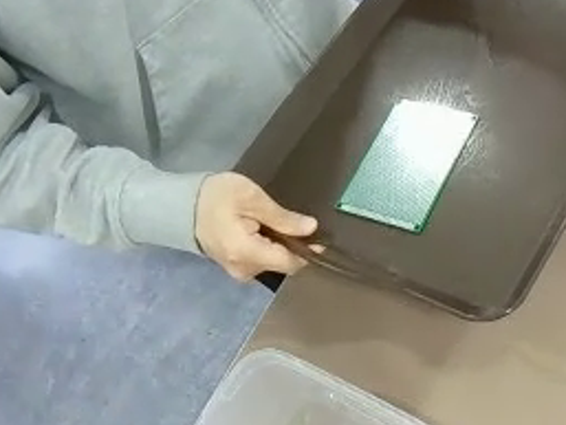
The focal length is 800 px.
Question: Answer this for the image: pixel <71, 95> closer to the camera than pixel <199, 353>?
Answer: yes

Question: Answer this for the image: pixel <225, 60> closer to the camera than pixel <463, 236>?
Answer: no

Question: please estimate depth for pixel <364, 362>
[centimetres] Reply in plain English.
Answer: Somewhere near 76.9 cm.

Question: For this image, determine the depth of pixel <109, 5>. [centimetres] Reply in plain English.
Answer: Depth: 68.8 cm.

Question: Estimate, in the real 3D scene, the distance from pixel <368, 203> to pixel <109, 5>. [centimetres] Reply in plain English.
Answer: About 29.2 cm, straight-line.

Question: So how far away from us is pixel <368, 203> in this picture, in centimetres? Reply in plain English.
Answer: About 70.4 cm from the camera.

